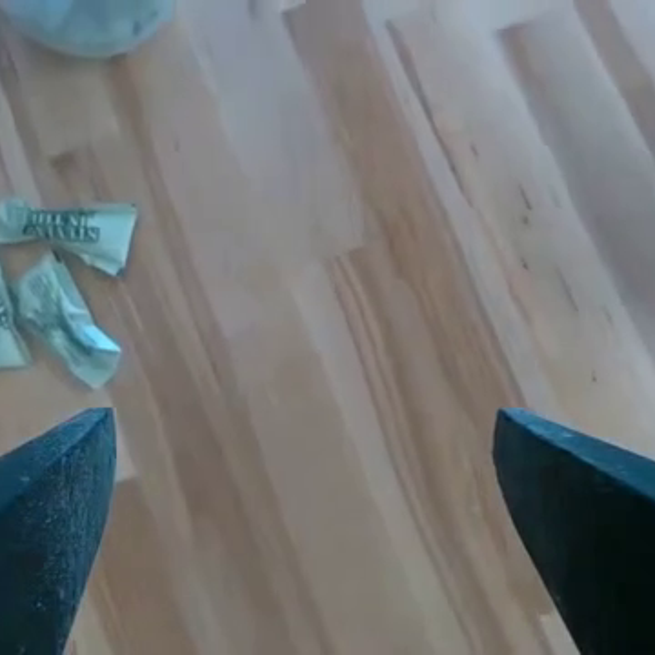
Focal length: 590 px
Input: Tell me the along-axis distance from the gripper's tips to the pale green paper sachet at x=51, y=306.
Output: 5.4 in
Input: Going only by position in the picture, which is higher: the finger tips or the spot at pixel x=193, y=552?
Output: the finger tips
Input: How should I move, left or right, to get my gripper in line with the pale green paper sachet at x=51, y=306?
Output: left
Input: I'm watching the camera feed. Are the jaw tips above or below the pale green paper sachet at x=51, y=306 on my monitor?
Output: below
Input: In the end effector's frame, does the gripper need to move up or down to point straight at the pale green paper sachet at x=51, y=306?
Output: down
